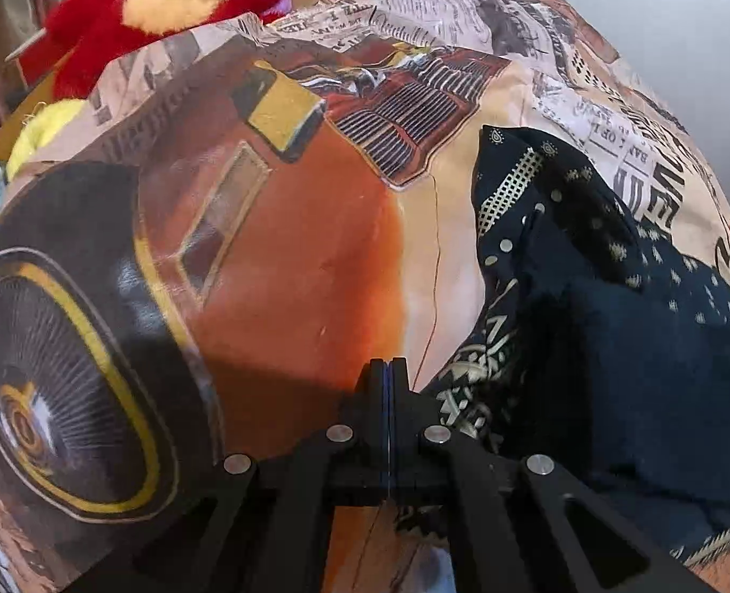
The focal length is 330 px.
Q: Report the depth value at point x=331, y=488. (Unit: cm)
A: Approximately 6.6 centimetres
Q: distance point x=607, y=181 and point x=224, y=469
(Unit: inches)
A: Approximately 11.8 inches
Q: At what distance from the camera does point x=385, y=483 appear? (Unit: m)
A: Approximately 0.067 metres
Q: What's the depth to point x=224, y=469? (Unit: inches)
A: Approximately 2.6 inches
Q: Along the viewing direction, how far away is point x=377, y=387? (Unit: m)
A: Approximately 0.102 metres
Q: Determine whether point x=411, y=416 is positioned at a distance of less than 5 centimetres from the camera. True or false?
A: False
